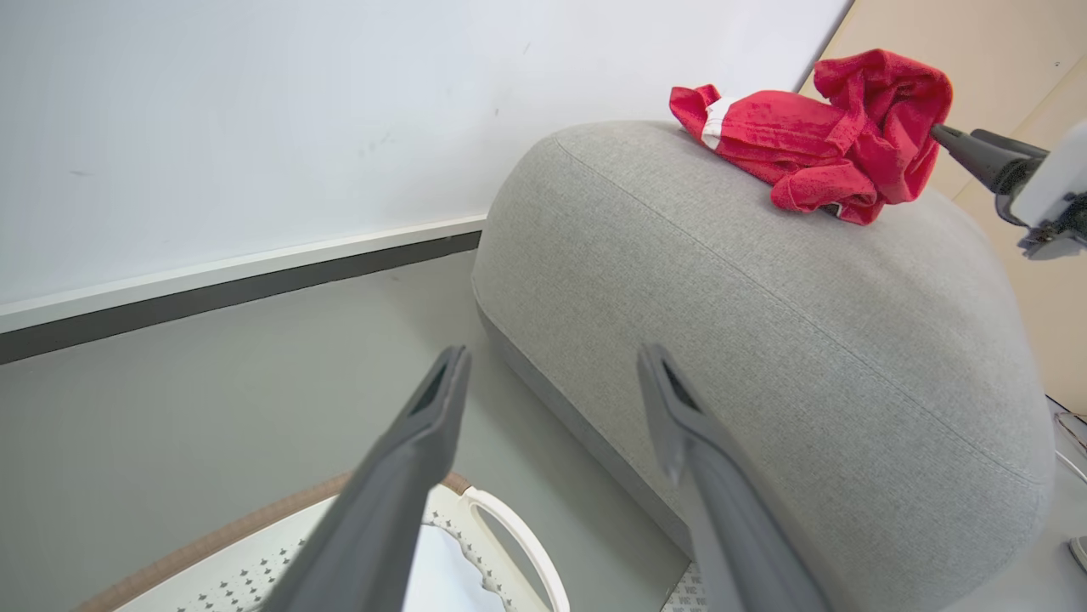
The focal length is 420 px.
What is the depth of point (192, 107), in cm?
38.5
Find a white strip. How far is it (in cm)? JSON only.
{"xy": [119, 296], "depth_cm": 43.2}
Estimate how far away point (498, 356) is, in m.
0.62
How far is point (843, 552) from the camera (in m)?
0.30
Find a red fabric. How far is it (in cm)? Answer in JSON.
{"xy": [843, 151], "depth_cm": 34.7}
